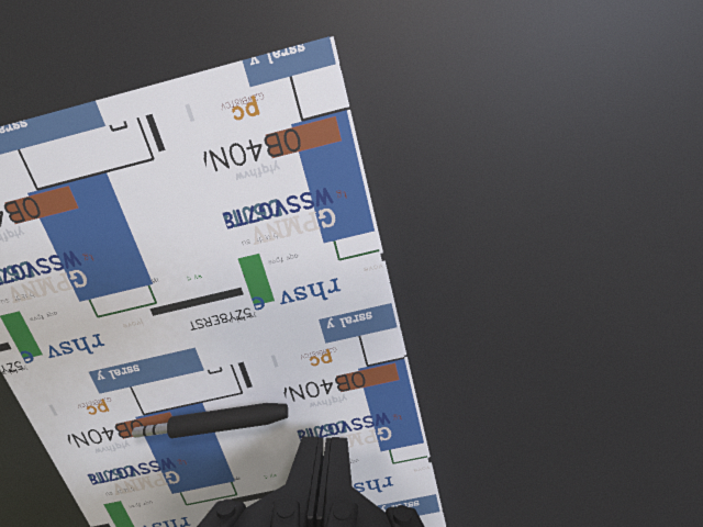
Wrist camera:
A string stretched from the book @ (204, 292) to the plug @ (216, 421) would measure 45mm.
Seen from the camera, point (594, 485) lies at a depth of 175mm.
The book @ (204, 292) lies at roughly 131mm from the camera.
The plug @ (216, 421) sits 138mm from the camera.
Point (371, 176) appears at a camera distance of 135mm.
Point (148, 204) has a depth from the camera of 123mm.
A straight line from point (216, 26) to point (371, 176) would be 65mm long.
